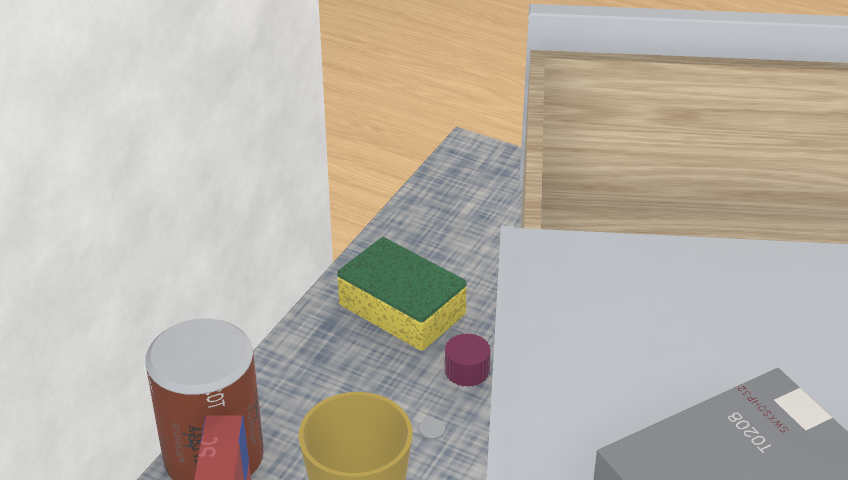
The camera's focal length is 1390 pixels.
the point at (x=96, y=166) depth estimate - 1.121 m.
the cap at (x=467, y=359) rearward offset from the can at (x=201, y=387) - 0.141 m.
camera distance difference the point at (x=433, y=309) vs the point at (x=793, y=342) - 0.548 m.
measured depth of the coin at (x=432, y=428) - 1.047 m.
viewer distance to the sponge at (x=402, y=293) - 1.111 m.
